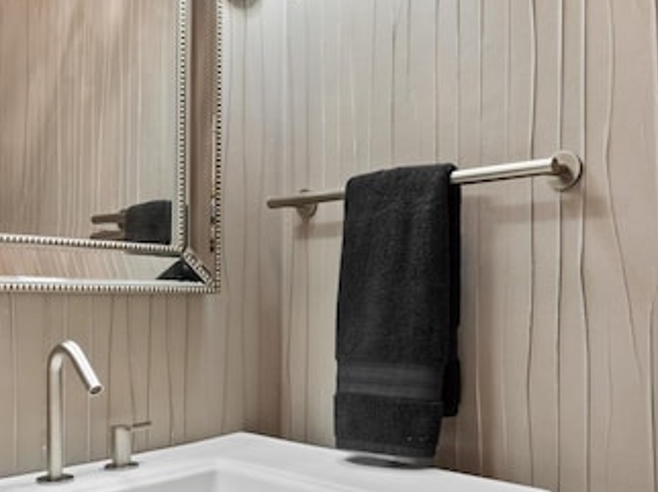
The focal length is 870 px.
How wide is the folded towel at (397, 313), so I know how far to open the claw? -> 0.152 m.
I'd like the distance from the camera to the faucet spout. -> 1.003 m.
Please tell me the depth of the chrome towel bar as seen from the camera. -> 1.014 m.
